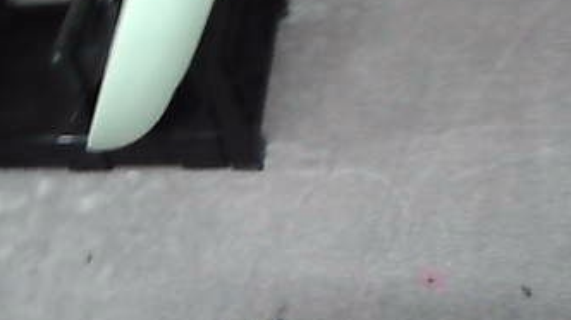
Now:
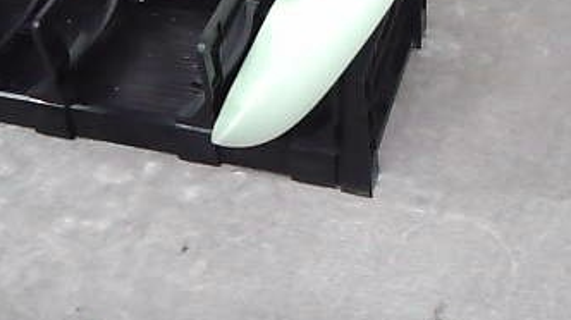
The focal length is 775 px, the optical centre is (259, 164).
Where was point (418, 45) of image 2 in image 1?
[285, 13]
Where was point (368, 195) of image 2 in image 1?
[259, 168]
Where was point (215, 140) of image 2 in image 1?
[89, 148]
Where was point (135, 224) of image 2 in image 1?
[36, 246]
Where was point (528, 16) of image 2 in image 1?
out of view
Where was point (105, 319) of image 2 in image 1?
out of view
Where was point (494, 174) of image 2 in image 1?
[374, 122]
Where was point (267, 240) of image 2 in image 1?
[168, 232]
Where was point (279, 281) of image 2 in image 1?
[185, 270]
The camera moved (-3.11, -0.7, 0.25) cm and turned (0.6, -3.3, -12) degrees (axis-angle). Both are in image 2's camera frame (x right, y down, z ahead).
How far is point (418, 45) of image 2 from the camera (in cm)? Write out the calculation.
Match in image 1: (285, 13)
Lens distortion: small
Corrected for the turn = (285, 13) rotated by (-0.6, 3.3, 12) degrees = (360, 34)
Shift in x = 360 - 418 = -58 px
Pixels from centre = 360 - 259 = 101 px
Depth = (focal length * move right - pixels from centre * move ahead) / shift = (775 * (-3.11) - 101 * 0.25) / (-58) = (-2410.25 - 25.25) / (-58) = -2435.5 / (-58) = 42.0 cm
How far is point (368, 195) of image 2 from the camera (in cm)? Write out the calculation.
Match in image 1: (259, 168)
Lens distortion: small
Corrected for the turn = (259, 168) rotated by (-0.6, 3.3, 12) degrees = (302, 181)
Shift in x = 302 - 368 = -66 px
Pixels from centre = 302 - 259 = 43 px
Depth = (focal length * move right - pixels from centre * move ahead) / shift = (775 * (-3.11) - 43 * 0.25) / (-66) = (-2410.25 - 10.75) / (-66) = -2421 / (-66) = 36.7 cm
